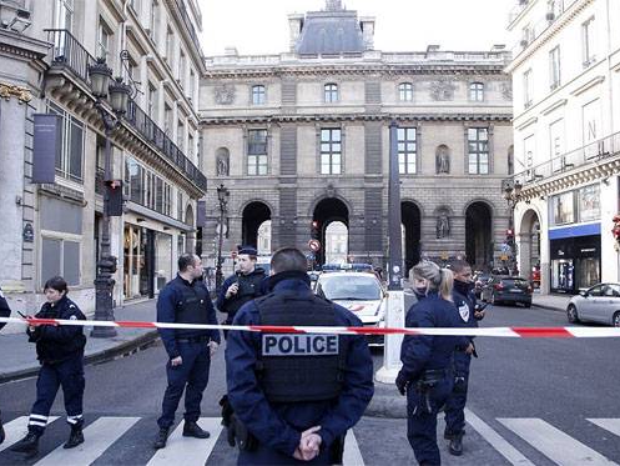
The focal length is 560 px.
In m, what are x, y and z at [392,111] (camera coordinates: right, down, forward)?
(7.51, -11.05, 51.29)

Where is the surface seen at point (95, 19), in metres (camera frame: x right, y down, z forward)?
(-7.08, -7.04, 18.54)

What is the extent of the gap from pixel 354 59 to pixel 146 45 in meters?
30.3

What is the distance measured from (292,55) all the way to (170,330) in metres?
49.7

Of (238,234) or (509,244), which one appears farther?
(238,234)

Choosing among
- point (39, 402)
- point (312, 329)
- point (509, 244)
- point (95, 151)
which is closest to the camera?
point (312, 329)

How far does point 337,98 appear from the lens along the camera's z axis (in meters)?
52.0

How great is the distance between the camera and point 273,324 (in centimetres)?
284

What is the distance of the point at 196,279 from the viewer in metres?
6.26

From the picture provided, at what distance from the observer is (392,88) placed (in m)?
51.2

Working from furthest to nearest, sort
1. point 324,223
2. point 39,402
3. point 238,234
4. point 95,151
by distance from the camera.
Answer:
point 324,223
point 238,234
point 95,151
point 39,402

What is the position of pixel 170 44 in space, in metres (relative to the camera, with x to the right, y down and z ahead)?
(-7.32, -9.87, 29.41)

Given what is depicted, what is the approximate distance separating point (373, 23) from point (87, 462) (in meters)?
59.1

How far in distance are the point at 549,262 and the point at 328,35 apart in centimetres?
3494

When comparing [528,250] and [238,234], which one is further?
[238,234]

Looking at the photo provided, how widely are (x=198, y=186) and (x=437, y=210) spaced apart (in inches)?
937

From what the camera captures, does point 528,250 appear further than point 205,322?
Yes

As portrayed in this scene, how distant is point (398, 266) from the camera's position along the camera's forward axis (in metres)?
7.78

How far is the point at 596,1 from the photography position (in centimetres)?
2842

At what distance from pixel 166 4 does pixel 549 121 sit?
22.8 m

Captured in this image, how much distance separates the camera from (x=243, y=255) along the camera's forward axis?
7058 millimetres

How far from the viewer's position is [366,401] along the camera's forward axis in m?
2.97

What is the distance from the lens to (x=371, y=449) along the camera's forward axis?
5.42 metres
